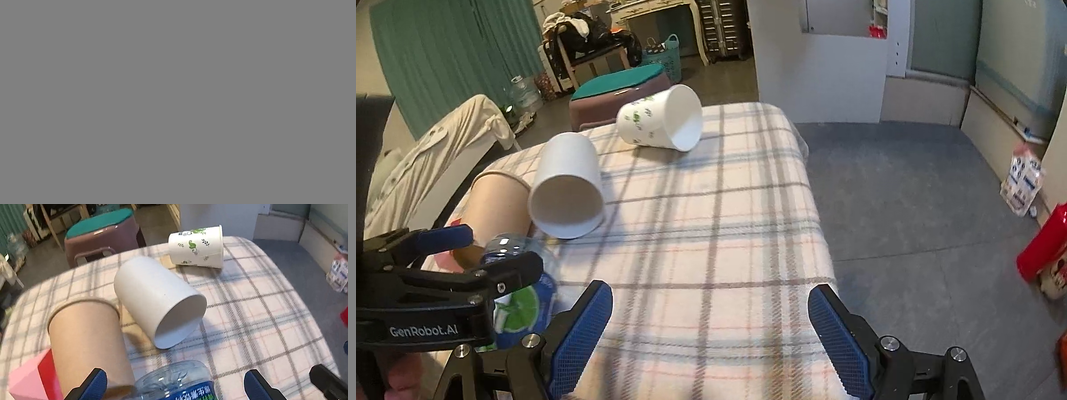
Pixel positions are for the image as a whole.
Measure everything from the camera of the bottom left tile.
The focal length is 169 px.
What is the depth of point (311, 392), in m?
0.144
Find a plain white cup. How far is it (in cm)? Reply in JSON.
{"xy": [159, 299], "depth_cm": 15.0}
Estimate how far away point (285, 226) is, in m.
1.101
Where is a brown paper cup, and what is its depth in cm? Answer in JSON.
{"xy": [88, 343], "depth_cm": 12.7}
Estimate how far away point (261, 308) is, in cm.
21.7
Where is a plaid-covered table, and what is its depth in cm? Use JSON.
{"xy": [250, 313], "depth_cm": 21.4}
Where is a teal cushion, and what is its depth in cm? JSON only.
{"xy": [100, 222], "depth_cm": 56.3}
